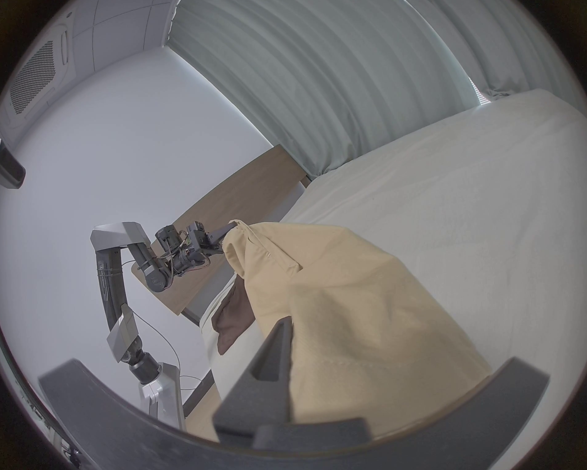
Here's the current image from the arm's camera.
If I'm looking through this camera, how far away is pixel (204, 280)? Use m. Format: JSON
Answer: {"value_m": 0.853}
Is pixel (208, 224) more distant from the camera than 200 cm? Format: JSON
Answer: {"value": false}
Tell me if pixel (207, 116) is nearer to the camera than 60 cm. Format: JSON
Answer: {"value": false}
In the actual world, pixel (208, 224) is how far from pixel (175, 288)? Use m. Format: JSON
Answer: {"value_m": 0.433}
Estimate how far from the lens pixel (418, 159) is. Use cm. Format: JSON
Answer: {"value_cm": 47.5}
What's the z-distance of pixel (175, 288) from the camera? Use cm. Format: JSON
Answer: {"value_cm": 76.1}
